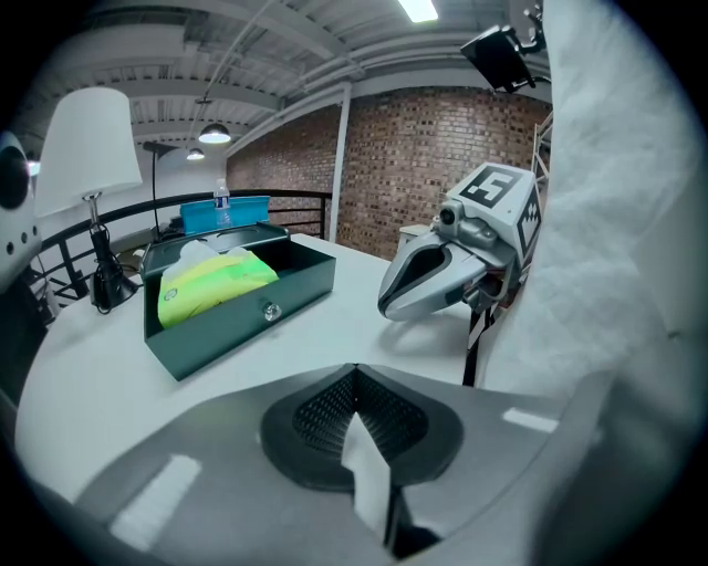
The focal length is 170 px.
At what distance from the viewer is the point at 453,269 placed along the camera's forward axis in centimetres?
13.7

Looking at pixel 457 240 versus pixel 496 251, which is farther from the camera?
pixel 457 240

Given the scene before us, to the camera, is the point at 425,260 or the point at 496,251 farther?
the point at 425,260

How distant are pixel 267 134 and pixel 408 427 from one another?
4599 mm

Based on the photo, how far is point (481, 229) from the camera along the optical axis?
133 mm

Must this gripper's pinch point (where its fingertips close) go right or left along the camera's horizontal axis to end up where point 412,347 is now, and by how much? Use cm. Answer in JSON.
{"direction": "right", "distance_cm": 6.0}

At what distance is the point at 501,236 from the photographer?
0.407ft

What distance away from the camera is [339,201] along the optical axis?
2217mm

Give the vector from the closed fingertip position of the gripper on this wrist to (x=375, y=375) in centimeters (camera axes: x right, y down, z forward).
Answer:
(0.5, 0.2, -2.2)

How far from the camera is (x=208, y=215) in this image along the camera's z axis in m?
0.543

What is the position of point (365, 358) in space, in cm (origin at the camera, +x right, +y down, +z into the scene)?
(1.3, 8.1, 16.2)

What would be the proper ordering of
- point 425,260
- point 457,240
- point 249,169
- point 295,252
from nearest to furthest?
point 457,240 < point 425,260 < point 295,252 < point 249,169

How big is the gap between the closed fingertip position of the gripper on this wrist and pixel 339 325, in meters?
0.096

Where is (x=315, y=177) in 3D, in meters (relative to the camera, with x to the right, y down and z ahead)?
(-0.590, -1.624, 2.346)

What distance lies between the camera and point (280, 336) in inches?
6.82

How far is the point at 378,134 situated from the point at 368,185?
66.0cm

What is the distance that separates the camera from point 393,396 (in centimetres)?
6.8

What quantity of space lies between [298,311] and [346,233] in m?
2.253

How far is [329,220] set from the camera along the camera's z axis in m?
2.382

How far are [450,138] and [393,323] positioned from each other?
2065 mm

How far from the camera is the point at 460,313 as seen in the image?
0.810 ft

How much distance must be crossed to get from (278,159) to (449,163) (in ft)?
10.033

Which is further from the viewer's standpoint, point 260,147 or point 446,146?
point 260,147

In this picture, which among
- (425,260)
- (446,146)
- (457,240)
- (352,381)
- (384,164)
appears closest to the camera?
(352,381)

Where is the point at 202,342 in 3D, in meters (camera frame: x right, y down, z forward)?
(-0.136, 0.056, 0.115)

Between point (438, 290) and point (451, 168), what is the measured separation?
1.922 meters

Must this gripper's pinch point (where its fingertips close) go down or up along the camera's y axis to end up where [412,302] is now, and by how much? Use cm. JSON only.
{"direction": "up", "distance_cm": 3.4}
